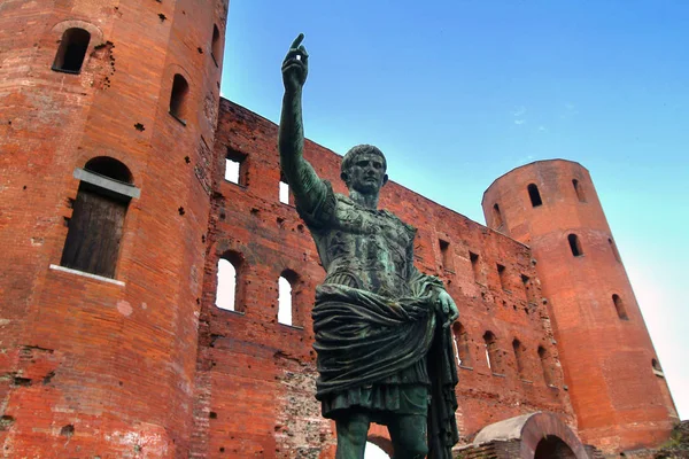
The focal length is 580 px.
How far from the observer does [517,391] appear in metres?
18.2

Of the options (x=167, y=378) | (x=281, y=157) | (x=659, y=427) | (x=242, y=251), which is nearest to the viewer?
(x=281, y=157)

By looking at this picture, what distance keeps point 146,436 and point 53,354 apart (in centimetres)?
176

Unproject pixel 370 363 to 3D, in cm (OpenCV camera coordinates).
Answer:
(13, 67, 290)

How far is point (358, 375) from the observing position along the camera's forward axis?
288 centimetres

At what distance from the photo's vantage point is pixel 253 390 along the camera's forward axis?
11648 mm

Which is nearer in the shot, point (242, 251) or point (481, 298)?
point (242, 251)

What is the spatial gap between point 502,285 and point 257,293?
11.4 meters

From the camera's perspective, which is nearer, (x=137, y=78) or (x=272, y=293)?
(x=137, y=78)

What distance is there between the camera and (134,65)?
11.0 meters

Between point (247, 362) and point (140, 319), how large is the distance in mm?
3352

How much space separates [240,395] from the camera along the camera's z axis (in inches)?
448

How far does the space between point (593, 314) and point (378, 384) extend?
19944 mm

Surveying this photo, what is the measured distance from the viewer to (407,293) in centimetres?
338

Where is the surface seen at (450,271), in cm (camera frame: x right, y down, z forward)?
(350, 138, 1909)

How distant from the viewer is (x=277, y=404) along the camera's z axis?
39.1ft

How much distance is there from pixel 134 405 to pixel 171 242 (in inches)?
117

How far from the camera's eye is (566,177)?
78.7 ft

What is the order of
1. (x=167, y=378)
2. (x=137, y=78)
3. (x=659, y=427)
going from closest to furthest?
1. (x=167, y=378)
2. (x=137, y=78)
3. (x=659, y=427)

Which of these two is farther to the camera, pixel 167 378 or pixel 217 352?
pixel 217 352

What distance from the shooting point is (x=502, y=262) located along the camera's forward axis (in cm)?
2147

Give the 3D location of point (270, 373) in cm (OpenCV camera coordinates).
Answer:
(-155, 302, 1214)

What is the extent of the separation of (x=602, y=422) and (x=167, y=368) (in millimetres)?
15654
